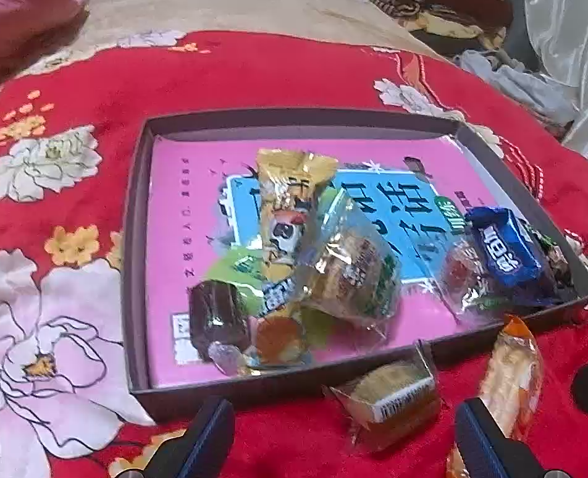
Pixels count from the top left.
What's the distance to point (191, 210) from the camera position? [cm]
25.1cm.
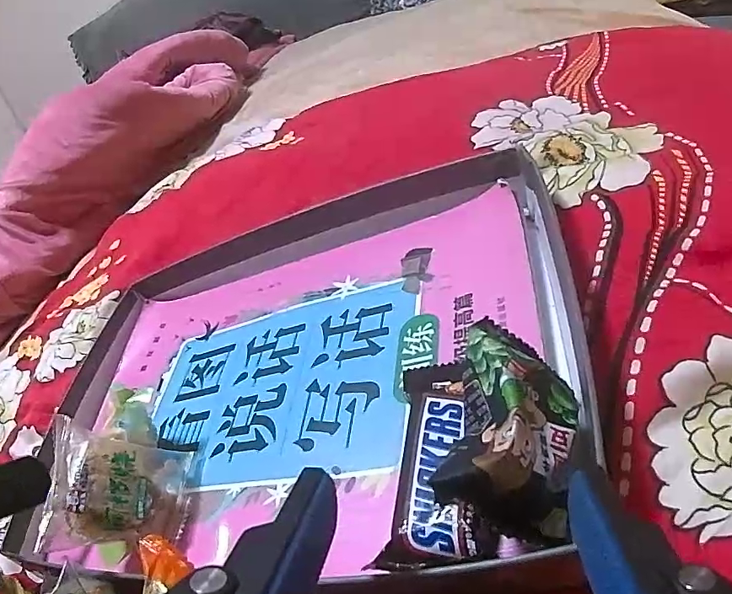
What's the distance to point (600, 248) from the camera position? [cm]
21.7cm.
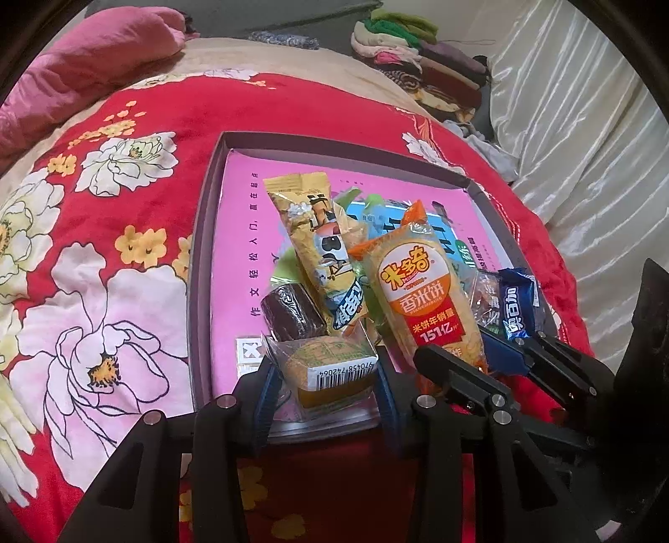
What's the distance to point (369, 476) from the camera position? [cm]
10.6cm.
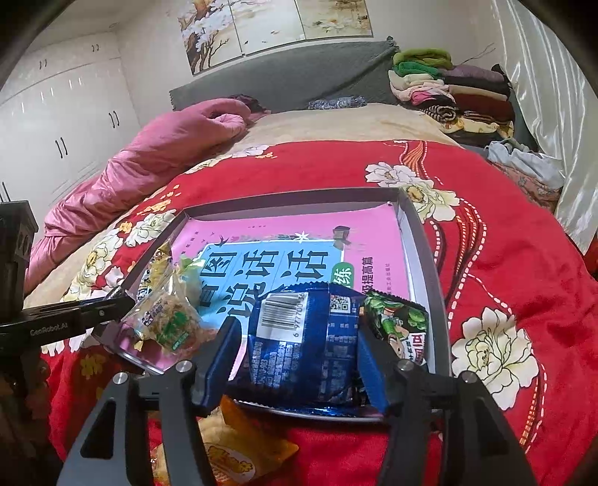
What's the distance to point (193, 128) from the camera position? [cm]
64.1cm.
